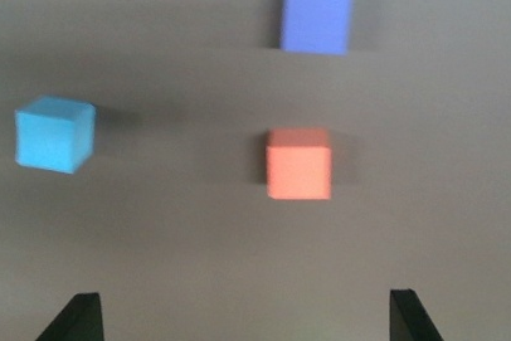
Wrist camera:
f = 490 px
How far should you strafe to line up with the sky-blue block located at (53, 126), in m?
Answer:
About 0.222 m to the left, I think.
how far the orange block located at (298, 151) from gripper fingers
Use m.
Answer:
That's about 0.353 m.
how far is the sky-blue block located at (53, 126) off the gripper line vertically in the hand cam
Use m.
Answer:
Around 0.014 m up, I think.
Please estimate how far the sky-blue block located at (53, 126) lies ahead of the gripper tips along its pointing axis. Use m.
Answer:
About 0.351 m along the axis.
